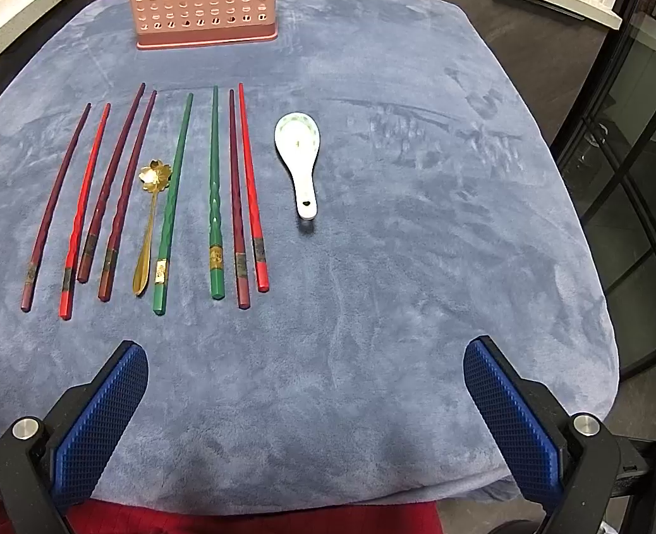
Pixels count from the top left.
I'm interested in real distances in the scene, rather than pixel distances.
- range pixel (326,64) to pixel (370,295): 11.2 inches
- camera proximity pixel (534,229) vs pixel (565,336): pixel (565,336)
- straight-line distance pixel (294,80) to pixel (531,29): 30.9 inches
